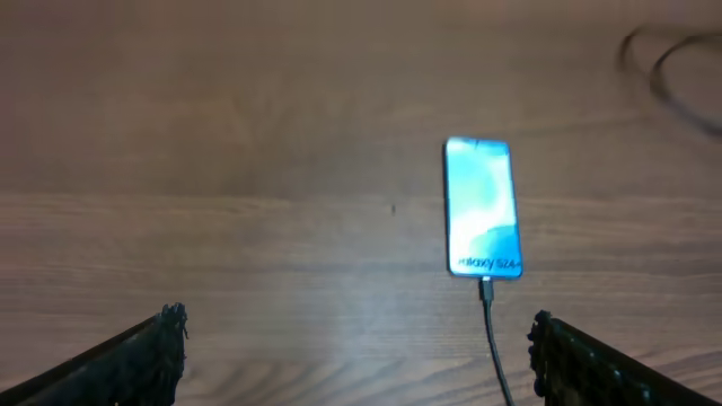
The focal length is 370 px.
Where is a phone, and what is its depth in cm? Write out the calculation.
Location: (482, 230)
Opposite edges: (445, 208), (514, 206)
Size in the image = √((514 - 445)² + (208 - 206)²) = 69 px
True size ≈ 7.6 cm
Depth = focal length × true size / size in the image = 370 × 7.6 / 69 = 40.8 cm
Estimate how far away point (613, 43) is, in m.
0.521
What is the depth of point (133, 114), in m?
0.406
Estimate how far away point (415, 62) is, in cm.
47.3
